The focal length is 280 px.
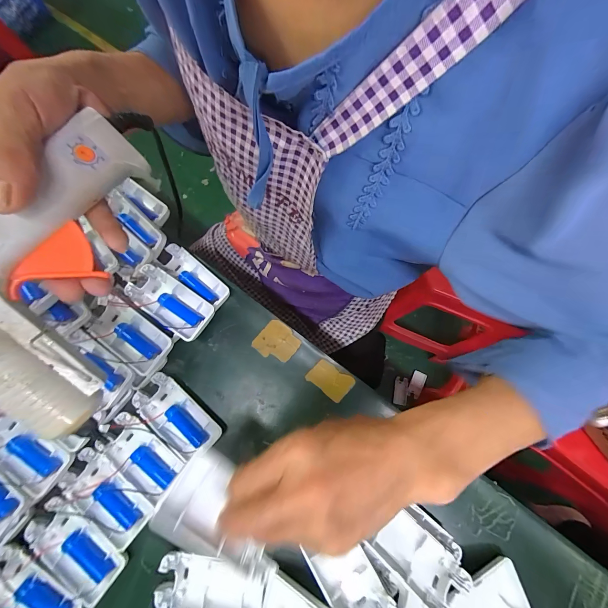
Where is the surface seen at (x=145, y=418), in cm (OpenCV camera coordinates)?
(-16.2, 11.7, 28.3)

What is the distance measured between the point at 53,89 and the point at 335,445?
27.5 centimetres

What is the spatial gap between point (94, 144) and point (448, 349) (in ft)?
3.044

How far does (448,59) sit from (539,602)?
433 millimetres

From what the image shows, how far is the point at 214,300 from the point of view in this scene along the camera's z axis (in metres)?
0.314

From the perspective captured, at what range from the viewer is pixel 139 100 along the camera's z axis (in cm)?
22.8

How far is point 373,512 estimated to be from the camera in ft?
0.528

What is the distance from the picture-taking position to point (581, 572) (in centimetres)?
25.9

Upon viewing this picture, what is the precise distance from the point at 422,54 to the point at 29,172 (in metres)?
0.214

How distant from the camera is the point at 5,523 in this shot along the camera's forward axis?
0.814 feet

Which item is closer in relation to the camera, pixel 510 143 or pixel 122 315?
pixel 510 143

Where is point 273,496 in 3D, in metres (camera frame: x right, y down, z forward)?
(-0.017, 0.106, 0.152)

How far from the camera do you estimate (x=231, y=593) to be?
0.252 m

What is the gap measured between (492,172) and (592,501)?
0.827 metres

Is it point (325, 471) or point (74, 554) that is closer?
point (325, 471)

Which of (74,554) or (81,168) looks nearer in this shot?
(81,168)

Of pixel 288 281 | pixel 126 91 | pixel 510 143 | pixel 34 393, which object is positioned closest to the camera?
pixel 510 143

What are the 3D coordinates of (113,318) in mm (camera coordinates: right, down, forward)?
(-208, 15, 303)

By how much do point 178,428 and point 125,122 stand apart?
0.878ft

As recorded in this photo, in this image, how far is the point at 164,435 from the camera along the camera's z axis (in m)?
0.280

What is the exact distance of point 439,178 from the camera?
180 millimetres

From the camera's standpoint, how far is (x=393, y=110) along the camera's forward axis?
158mm

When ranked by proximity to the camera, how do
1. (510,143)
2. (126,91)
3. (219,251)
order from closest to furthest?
(510,143), (126,91), (219,251)
